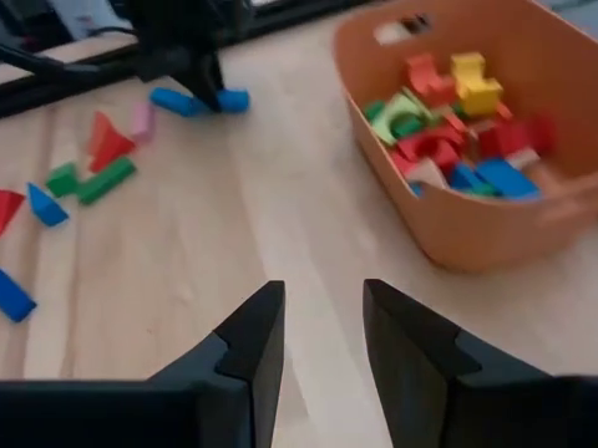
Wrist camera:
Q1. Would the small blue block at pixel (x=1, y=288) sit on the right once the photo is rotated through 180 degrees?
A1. Yes.

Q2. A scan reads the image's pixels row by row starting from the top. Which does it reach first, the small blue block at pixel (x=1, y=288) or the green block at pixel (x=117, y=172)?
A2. The green block.

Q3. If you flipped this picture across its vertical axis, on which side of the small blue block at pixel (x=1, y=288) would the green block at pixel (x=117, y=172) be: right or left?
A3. Left.

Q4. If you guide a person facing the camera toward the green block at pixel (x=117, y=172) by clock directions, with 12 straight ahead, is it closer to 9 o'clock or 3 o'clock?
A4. 3 o'clock.

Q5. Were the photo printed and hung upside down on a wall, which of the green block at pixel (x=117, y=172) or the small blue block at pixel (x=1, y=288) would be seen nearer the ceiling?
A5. The small blue block.

